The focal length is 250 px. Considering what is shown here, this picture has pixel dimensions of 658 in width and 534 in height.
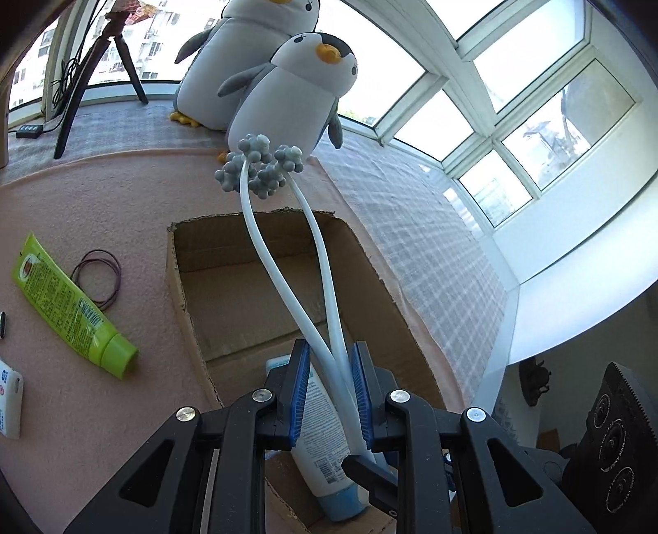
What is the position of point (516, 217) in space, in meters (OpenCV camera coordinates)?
(0.995, -0.338, 1.060)

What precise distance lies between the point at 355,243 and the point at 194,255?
15.1cm

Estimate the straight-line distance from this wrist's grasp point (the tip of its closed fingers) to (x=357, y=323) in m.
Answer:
0.132

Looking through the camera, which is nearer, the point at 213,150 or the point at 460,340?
the point at 213,150

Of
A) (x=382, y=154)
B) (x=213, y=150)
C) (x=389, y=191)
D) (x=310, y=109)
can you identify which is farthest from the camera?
(x=382, y=154)

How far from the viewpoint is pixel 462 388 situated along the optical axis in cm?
34.4

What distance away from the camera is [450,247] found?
23.98 inches

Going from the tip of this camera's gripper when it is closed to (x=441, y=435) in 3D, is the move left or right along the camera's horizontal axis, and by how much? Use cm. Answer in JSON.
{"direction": "right", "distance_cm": 3.5}

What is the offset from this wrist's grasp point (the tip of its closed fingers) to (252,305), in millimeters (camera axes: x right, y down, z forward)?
(-68, -13, 85)

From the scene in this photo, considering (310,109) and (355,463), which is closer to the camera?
(355,463)

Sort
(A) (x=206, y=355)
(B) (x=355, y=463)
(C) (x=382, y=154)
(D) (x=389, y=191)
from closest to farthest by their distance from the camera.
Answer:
1. (B) (x=355, y=463)
2. (A) (x=206, y=355)
3. (D) (x=389, y=191)
4. (C) (x=382, y=154)

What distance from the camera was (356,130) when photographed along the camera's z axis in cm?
66.1

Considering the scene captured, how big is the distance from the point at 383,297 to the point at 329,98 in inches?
9.32

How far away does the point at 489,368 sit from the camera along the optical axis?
1.427 feet

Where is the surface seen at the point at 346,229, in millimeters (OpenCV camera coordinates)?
(16, -51, 252)

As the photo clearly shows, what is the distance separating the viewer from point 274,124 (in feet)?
0.814

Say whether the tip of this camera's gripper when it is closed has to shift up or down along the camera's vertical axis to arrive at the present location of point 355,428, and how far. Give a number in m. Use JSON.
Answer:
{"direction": "down", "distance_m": 0.039}

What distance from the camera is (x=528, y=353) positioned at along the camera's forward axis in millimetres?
500

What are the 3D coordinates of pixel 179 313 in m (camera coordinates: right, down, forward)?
(-0.103, 0.023, 0.149)

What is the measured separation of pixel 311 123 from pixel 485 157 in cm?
136.0

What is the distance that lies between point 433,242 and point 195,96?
1.827 feet

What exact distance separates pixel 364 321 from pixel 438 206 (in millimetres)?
637

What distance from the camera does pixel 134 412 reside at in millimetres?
120

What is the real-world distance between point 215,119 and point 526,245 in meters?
1.429

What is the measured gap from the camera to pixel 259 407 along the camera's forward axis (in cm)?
7.1

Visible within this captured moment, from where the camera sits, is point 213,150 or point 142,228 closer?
point 142,228

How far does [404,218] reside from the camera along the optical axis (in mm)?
516
